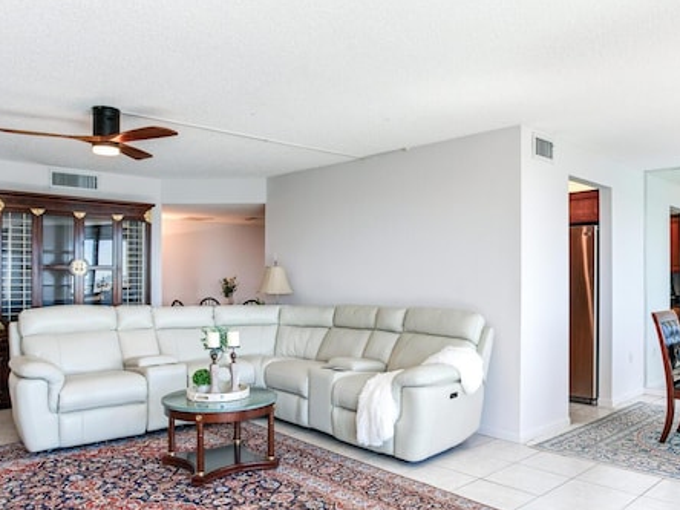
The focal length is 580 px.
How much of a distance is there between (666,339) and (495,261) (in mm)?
1390

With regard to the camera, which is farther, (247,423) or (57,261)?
(57,261)

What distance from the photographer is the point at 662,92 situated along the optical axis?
3.61 meters

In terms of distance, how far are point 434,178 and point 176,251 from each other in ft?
22.8

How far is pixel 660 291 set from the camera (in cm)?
610

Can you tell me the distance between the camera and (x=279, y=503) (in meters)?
3.19

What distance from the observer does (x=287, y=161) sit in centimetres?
609

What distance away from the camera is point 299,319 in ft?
19.6

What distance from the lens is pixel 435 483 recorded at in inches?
137

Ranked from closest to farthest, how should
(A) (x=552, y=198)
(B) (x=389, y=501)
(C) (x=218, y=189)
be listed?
(B) (x=389, y=501)
(A) (x=552, y=198)
(C) (x=218, y=189)

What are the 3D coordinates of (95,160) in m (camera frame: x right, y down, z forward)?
(-2.47, -0.96, 6.04)

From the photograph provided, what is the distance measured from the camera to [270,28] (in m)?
2.83

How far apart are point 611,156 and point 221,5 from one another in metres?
4.20

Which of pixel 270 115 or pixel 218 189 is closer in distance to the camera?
pixel 270 115

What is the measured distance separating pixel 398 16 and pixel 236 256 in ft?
24.9

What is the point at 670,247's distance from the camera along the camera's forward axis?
20.3 feet

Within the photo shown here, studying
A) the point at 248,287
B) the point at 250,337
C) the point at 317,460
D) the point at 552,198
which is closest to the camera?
the point at 317,460

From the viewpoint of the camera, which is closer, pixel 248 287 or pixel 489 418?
pixel 489 418

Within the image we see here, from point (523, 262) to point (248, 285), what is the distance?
20.1 feet

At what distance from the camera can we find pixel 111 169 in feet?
21.6

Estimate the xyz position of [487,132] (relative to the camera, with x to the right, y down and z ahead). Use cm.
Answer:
(119, -98, 465)

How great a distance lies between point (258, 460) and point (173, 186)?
4289 millimetres

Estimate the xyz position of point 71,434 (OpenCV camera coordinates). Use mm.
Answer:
(-1954, 1310, 4275)
